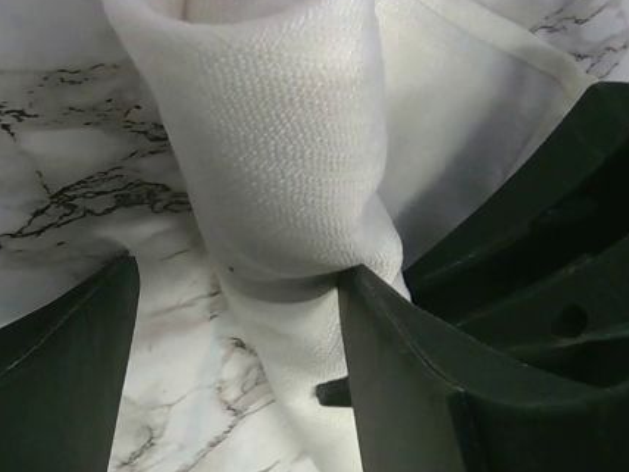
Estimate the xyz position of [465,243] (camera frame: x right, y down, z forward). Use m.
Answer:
(0.047, 0.002, 0.186)

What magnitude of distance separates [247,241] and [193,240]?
0.100 feet

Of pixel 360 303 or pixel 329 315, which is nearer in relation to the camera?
pixel 360 303

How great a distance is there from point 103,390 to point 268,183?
0.180ft

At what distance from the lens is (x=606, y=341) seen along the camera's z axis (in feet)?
0.495

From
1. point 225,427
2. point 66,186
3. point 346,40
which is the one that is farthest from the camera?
point 225,427

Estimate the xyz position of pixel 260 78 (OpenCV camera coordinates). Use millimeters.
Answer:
(-10, -28, 101)

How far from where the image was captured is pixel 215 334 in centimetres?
18.6

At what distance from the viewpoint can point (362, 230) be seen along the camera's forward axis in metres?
0.141

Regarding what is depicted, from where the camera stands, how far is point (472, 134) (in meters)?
0.207

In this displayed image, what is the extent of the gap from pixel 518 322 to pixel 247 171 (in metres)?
0.091

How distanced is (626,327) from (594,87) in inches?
2.58

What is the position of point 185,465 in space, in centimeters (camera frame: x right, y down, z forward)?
(-4.9, 8.6, 21.7)

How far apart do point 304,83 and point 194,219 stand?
6.3 centimetres

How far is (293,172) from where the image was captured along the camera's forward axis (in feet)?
0.390

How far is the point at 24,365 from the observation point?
3.11 inches

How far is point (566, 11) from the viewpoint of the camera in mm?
204

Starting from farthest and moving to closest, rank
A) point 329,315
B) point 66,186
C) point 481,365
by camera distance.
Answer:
point 329,315
point 66,186
point 481,365

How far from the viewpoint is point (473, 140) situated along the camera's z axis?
0.687 ft

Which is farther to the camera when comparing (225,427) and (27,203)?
(225,427)

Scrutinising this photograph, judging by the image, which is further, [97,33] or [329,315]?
[329,315]

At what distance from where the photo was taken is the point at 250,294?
0.519 ft
